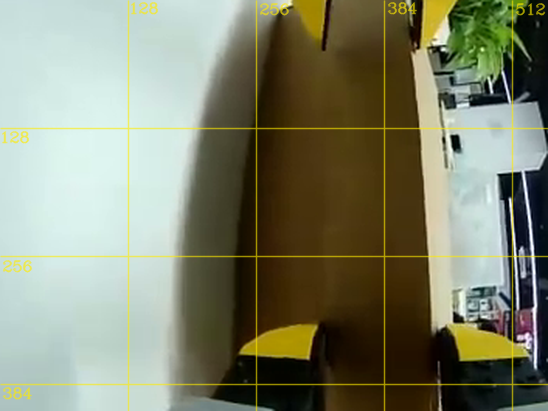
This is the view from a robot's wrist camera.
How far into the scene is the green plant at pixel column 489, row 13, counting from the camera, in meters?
Around 0.528 meters
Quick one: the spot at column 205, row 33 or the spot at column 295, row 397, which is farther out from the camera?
The spot at column 205, row 33
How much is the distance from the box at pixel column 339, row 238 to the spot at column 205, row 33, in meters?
Around 0.120 meters
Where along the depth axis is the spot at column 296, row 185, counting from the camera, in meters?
Around 0.138 meters
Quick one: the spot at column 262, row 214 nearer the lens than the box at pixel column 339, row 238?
Nope
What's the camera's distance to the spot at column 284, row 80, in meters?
Around 0.166 meters
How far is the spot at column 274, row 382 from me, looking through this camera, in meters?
Around 0.078 meters
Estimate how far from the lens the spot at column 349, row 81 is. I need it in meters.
Around 0.135 meters
